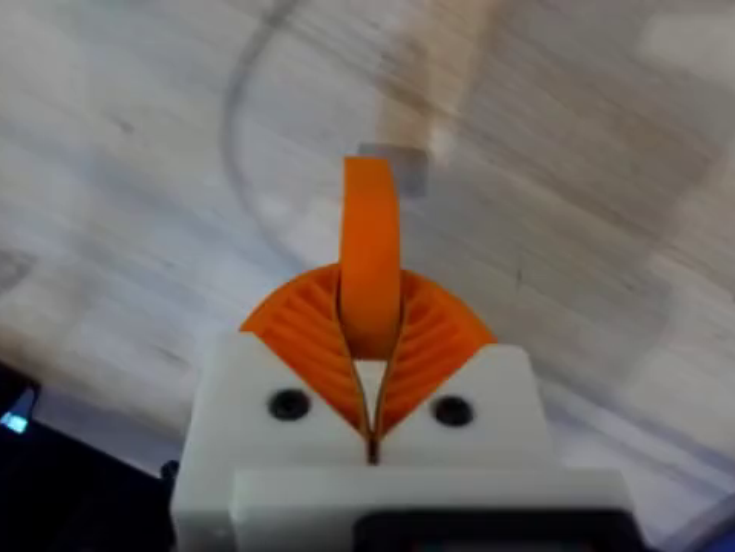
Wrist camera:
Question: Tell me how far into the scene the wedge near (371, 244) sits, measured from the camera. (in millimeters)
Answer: Approx. 183 mm

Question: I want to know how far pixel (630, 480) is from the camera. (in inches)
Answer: Approx. 13.2 in

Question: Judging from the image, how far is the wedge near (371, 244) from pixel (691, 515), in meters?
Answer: Approx. 0.295 m

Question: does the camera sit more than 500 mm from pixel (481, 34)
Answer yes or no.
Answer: No

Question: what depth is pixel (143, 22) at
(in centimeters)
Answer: Approx. 24.2 cm

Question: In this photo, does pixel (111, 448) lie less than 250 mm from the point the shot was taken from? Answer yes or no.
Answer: No

